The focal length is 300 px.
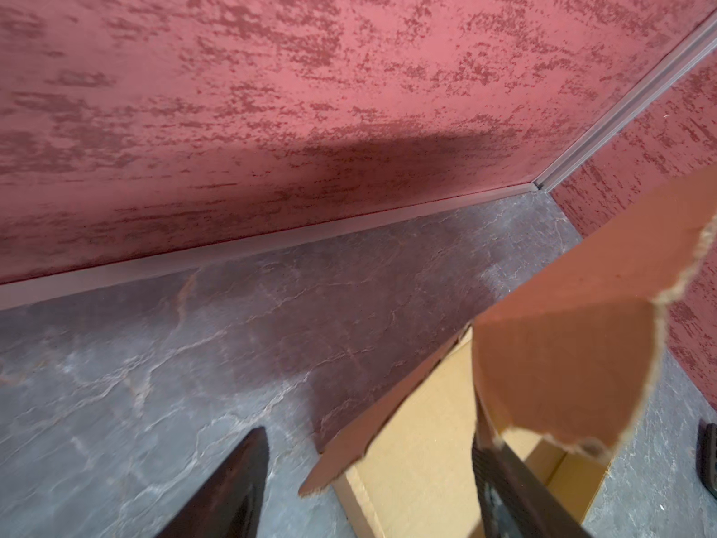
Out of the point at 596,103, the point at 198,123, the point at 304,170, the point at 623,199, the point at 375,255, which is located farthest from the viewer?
the point at 623,199

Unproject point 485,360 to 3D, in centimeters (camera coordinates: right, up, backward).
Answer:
(3.7, -2.5, -8.7)

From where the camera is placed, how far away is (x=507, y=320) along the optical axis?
8.4 cm

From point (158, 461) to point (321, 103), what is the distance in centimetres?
26.5

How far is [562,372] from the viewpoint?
0.067 metres

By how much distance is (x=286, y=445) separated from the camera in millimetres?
246

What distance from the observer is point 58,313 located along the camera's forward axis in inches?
9.20

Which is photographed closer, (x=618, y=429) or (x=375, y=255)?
(x=618, y=429)

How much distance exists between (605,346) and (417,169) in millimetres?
350

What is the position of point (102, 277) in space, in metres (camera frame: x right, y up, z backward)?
(-0.209, -0.007, -0.259)

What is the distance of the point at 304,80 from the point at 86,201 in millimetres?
170

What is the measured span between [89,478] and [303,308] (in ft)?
0.590

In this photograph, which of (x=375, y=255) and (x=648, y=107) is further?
(x=648, y=107)

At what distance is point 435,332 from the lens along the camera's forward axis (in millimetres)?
353

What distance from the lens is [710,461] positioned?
0.407 m

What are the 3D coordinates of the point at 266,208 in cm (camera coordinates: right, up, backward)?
(-9.2, 5.7, -31.5)

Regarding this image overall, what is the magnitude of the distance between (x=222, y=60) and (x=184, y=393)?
0.713 ft

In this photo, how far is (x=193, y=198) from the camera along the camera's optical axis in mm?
260

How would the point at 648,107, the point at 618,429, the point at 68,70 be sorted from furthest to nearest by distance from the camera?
the point at 648,107 → the point at 68,70 → the point at 618,429

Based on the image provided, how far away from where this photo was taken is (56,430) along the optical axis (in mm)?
205

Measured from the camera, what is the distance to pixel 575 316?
6.8 cm

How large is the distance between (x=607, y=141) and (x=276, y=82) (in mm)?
671
